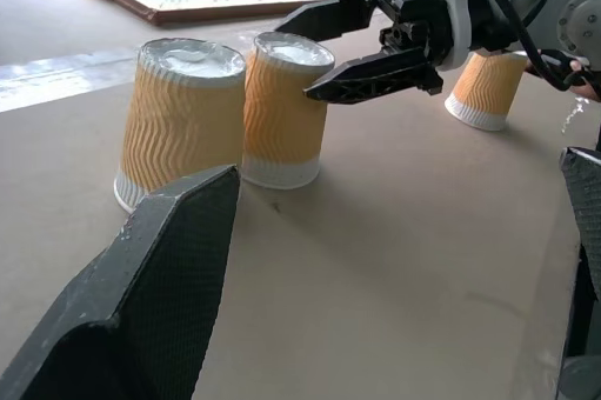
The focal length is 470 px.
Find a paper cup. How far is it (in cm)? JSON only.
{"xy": [185, 125], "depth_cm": 23.6}
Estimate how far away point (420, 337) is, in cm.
23.4
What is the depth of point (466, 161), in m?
0.421
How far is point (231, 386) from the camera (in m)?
0.183
